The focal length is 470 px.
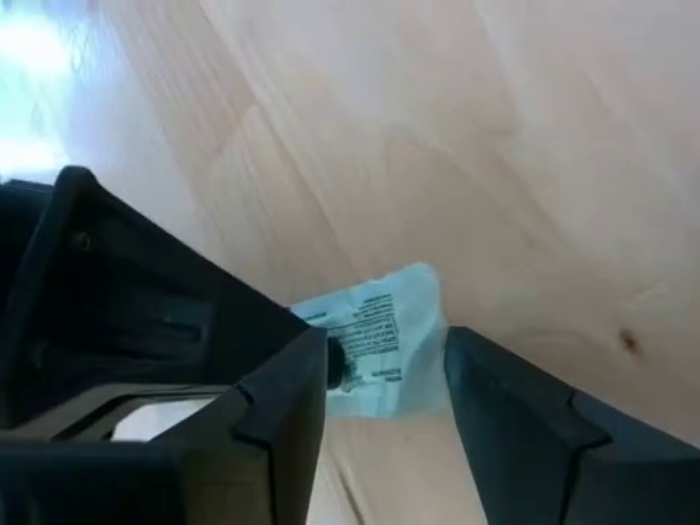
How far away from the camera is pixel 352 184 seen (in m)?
0.13

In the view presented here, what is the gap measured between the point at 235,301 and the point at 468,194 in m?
0.07

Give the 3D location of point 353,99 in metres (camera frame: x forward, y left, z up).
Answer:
(0.129, -0.001, 0.044)

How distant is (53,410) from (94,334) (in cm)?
1.8

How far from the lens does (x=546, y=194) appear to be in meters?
0.10

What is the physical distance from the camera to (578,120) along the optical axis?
9.6 cm

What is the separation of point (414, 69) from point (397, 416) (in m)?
0.09

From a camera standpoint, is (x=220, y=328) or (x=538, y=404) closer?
(x=538, y=404)

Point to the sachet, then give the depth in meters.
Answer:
(374, 347), 0.127 meters

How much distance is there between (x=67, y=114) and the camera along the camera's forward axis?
0.24m

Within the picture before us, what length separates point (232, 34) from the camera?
156 millimetres

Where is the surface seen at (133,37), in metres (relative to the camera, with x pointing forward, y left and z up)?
(0.191, 0.090, 0.093)

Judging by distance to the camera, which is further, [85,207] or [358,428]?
[358,428]

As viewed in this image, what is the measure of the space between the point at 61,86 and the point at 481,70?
0.748 feet

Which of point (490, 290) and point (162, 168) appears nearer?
point (490, 290)

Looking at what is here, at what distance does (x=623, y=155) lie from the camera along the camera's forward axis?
0.09 m

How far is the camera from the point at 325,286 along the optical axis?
0.457 feet

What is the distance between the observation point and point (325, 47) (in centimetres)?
13.3
